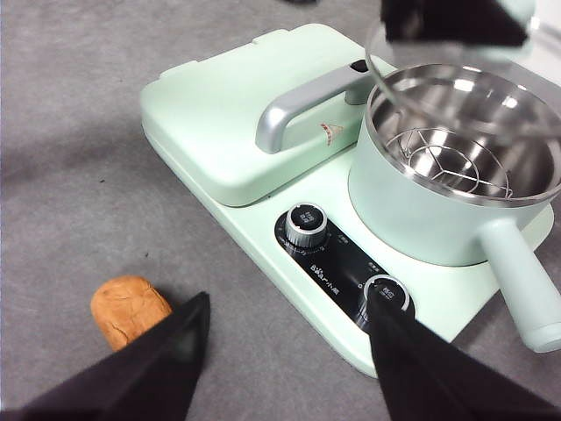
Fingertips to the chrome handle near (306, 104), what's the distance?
240 mm
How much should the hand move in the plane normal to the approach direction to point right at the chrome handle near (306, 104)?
15 mm right and 34 mm up
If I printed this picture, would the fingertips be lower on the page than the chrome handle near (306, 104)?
yes
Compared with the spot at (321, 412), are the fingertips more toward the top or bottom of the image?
top
